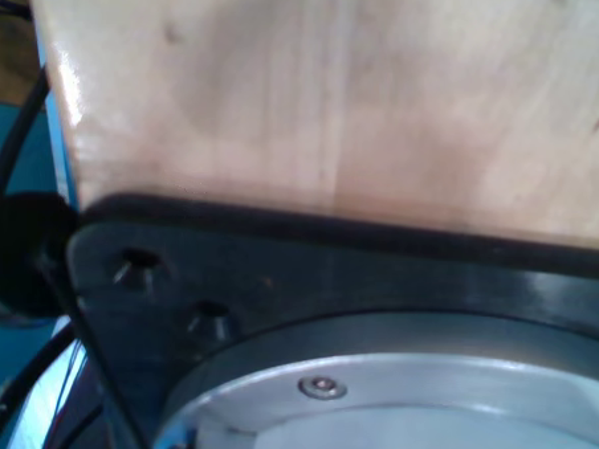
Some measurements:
Question: Could you check which is nearer to the camera, pixel 243,326 or pixel 35,147?
Answer: Pixel 243,326.

Question: Answer this for the image: pixel 358,443 closer to the camera than pixel 288,0?
Answer: No.

Question: Compute the norm of the vector from pixel 358,443 to pixel 288,0.
Answer: 7.3 cm.

Question: Kindly provide the distance between pixel 464,303 and pixel 502,311.
Answer: 0.6 cm.

